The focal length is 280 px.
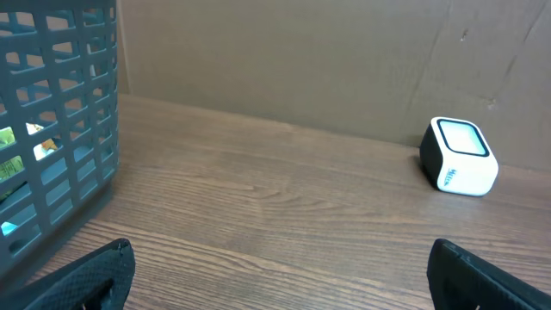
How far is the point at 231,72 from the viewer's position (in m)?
0.601

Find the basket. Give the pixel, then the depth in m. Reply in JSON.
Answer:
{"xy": [59, 129], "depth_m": 0.231}

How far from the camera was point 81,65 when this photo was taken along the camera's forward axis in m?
0.239

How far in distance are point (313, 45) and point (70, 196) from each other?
464 mm

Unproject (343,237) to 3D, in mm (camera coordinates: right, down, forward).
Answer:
(81, 100, 343)

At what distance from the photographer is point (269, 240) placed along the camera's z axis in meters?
0.325

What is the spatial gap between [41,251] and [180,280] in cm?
12.9

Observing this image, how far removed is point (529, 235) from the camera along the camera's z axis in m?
0.387

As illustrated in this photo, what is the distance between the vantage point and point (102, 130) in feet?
0.961

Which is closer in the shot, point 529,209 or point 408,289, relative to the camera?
point 408,289

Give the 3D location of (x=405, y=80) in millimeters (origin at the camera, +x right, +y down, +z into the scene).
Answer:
(251, -147, 543)

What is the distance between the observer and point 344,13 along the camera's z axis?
50.8cm

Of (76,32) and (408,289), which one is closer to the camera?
(76,32)

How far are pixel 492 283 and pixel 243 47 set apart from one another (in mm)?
580

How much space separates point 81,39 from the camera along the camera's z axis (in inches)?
9.12

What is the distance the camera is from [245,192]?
1.301ft

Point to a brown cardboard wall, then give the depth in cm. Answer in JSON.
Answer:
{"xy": [284, 59], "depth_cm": 56.8}

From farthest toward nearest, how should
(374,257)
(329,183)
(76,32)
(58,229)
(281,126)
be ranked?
(281,126)
(329,183)
(374,257)
(58,229)
(76,32)

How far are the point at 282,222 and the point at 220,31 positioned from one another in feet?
1.361
